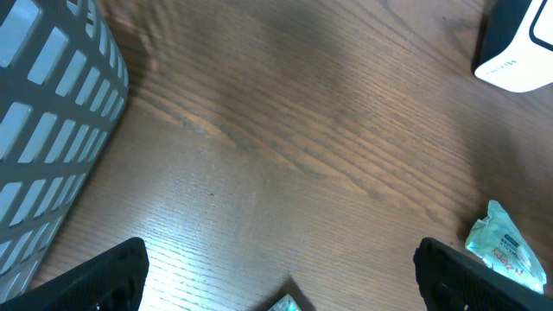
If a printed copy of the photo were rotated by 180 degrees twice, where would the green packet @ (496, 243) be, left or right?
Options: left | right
right
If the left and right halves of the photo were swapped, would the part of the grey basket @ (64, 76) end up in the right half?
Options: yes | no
yes
